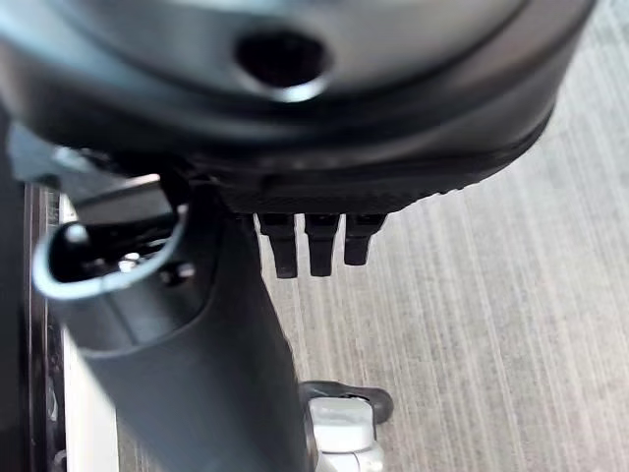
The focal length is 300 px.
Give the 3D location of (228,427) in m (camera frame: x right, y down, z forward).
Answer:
(-0.018, 0.038, 0.063)

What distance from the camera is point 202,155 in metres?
0.051

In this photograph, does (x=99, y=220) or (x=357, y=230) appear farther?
(x=357, y=230)

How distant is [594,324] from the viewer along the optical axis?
17.53 inches

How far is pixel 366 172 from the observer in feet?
0.206

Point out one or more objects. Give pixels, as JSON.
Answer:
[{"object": "floor", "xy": [472, 276]}]

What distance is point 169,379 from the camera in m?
0.052

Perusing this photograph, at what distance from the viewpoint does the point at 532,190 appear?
493 millimetres

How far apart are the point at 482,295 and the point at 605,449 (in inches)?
11.06

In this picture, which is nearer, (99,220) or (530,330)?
(99,220)

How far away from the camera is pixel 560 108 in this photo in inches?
19.56

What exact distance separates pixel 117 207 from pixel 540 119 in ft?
0.280

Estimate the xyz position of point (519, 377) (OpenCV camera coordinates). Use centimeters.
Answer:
(32.3, 20.3, 46.3)

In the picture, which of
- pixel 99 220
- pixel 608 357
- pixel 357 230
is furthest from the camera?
pixel 608 357

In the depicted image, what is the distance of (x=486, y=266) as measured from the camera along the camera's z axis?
49.0 centimetres

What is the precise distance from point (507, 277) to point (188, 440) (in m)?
0.542

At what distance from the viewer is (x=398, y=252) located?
1.735ft

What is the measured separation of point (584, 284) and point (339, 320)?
0.387 meters
